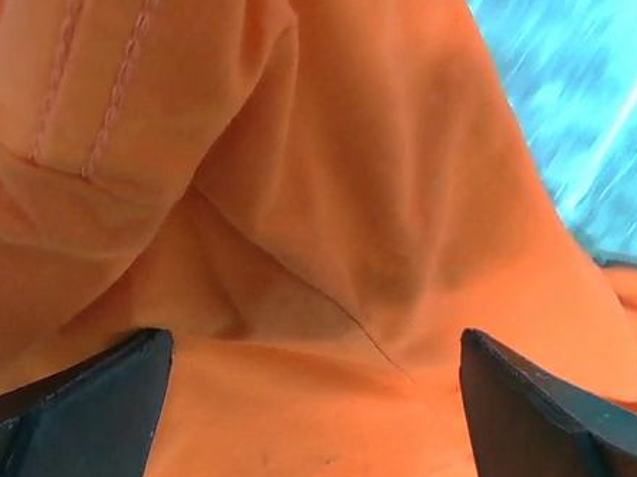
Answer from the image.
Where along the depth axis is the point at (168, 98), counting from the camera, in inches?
4.3 in

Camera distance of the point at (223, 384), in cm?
16.6 cm

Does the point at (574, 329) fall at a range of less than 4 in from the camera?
no

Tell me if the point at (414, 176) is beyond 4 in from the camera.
yes

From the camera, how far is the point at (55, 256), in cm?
11.2 cm

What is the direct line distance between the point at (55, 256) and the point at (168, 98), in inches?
1.5 in

